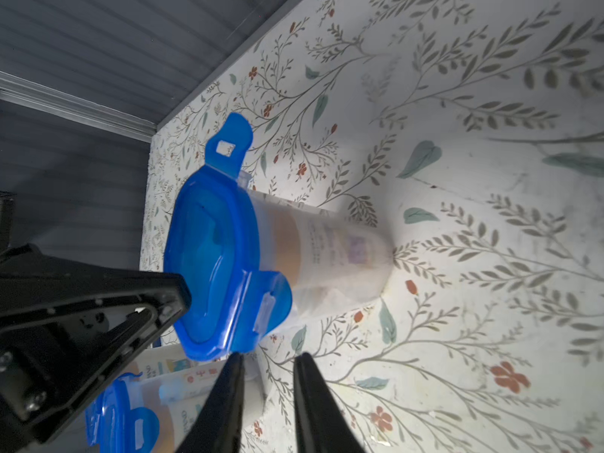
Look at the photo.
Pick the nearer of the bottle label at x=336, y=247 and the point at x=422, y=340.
bottle label at x=336, y=247
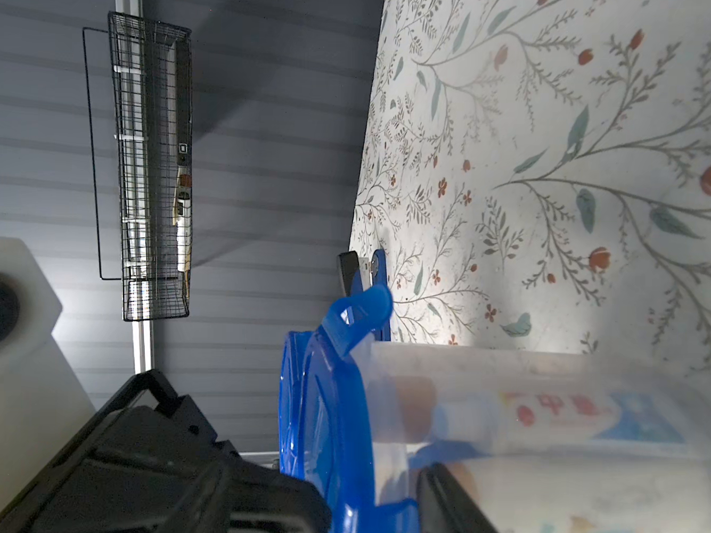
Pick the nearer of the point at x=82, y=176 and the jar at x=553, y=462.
jar at x=553, y=462
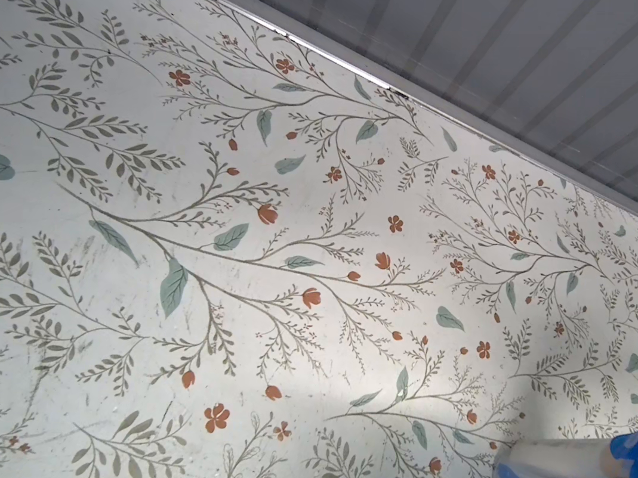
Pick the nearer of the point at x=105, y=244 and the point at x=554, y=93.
point at x=105, y=244
